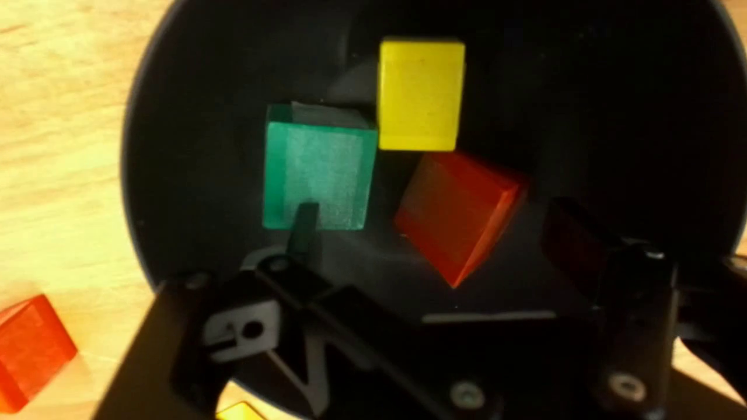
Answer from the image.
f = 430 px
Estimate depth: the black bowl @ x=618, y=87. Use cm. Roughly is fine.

15 centimetres

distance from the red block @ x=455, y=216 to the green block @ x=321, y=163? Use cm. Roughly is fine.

5 centimetres

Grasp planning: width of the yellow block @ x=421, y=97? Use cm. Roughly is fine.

3 centimetres

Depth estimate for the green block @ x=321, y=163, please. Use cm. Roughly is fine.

15 centimetres

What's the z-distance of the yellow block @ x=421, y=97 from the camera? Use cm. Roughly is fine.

14 centimetres

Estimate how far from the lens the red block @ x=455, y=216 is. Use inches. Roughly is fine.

6 inches

